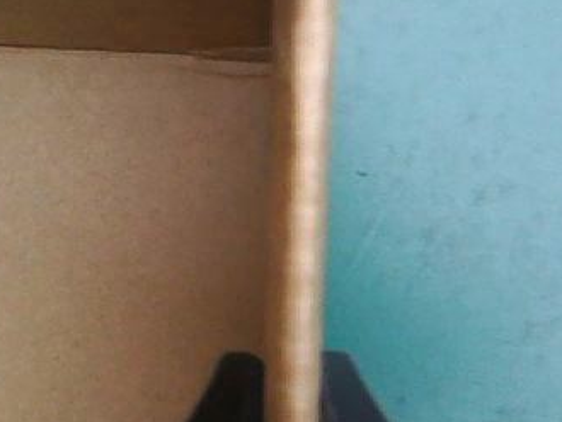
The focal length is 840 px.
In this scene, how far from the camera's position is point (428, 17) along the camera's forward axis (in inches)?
6.42

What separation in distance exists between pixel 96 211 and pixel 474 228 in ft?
0.240

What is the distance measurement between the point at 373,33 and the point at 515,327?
65 millimetres

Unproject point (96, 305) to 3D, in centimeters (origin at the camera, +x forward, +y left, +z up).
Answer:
(15.4, 3.4, -1.7)

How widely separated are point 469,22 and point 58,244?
8.8 cm

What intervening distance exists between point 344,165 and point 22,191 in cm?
6.1

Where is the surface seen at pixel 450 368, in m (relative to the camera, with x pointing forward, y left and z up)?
(0.169, -0.034, -0.032)

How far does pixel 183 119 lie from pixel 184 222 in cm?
1.9

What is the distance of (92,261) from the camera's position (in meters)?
0.154

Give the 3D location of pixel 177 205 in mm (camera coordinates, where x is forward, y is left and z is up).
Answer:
(154, 19, 1)

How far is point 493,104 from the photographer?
0.540 feet

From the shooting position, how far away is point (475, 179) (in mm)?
166

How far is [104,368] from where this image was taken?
15.5 cm

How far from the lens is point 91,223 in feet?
0.503

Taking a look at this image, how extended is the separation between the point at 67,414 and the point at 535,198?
98 mm

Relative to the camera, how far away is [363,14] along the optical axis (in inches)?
6.43

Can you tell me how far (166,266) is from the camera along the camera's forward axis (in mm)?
154

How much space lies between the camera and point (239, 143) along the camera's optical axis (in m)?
0.154
